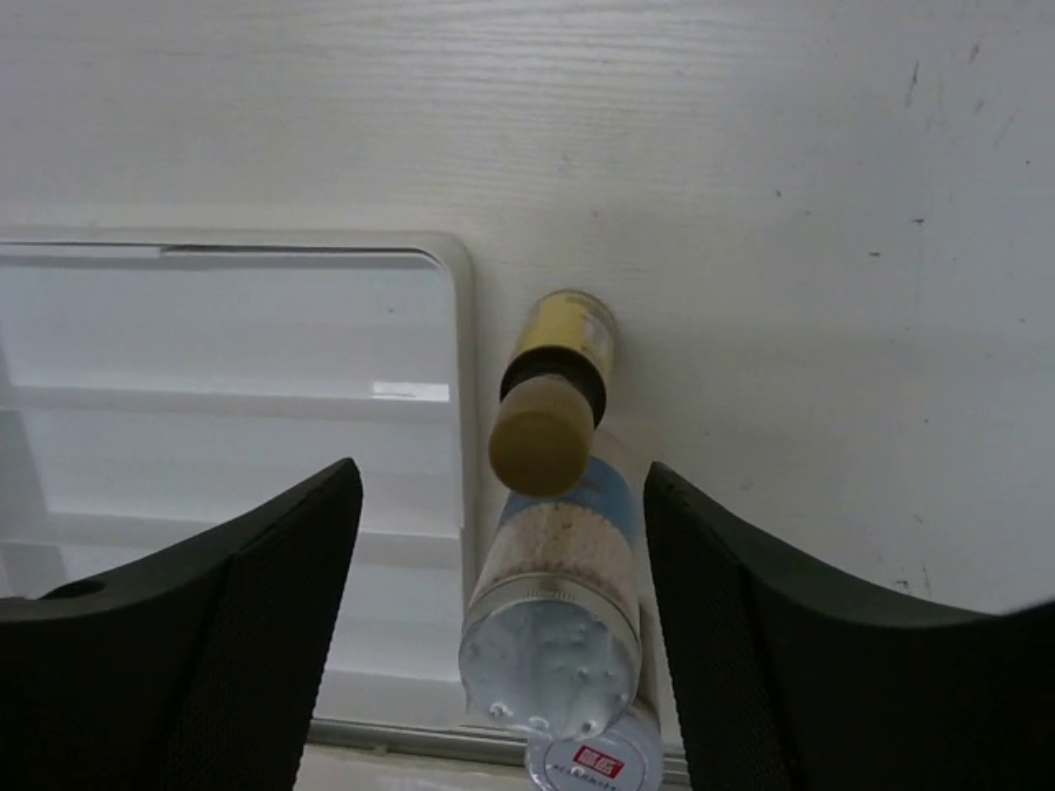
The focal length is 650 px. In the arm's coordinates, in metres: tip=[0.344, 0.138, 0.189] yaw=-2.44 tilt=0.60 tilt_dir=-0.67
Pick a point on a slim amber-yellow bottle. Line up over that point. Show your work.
Slim amber-yellow bottle: pixel (557, 374)
Spot straight below the gripper: (518, 437)
Gap right in the picture ≈ 0.008 m
Gap up in the picture ≈ 0.011 m
Picture right, in the arm's axes = (cos(yaw), sin(yaw)) = (cos(-2.44), sin(-2.44)) = (-0.764, -0.645)
Picture up, in the arm's axes = (-sin(yaw), cos(yaw)) = (0.645, -0.764)
Move = gap right · picture right + gap up · picture up = 0.008 · (-0.764, -0.645) + 0.011 · (0.645, -0.764) = (0.001, -0.014) m
Goal = tip + move = (0.344, 0.138) + (0.001, -0.014) = (0.345, 0.124) m
Length of the move = √(0.001² + (-0.014)²) = 0.014 m
Lined up before the move (within 0.02 m)? 0.014 < 0.02, so yes
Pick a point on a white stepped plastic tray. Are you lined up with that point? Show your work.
White stepped plastic tray: pixel (182, 379)
Spot straight below the gripper: (518, 437)
Gap right in the picture ≈ -0.205 m
Gap up in the picture ≈ -0.030 m, after correcting for the viewing angle (in raw pixels, the point is above the landing spot)
Picture right, in the arm's axes = (cos(yaw), sin(yaw)) = (cos(-2.44), sin(-2.44)) = (-0.764, -0.645)
Picture up, in the arm's axes = (-sin(yaw), cos(yaw)) = (0.645, -0.764)
Move = gap right · picture right + gap up · picture up = -0.205 · (-0.764, -0.645) + (-0.030) · (0.645, -0.764) = (0.137, 0.155) m
Goal = tip + move = (0.344, 0.138) + (0.137, 0.155) = (0.481, 0.293) m
Length of the move = √(0.137² + 0.155²) = 0.207 m
Lined up (within 0.02 m)? 0.207 ≥ 0.02, so no
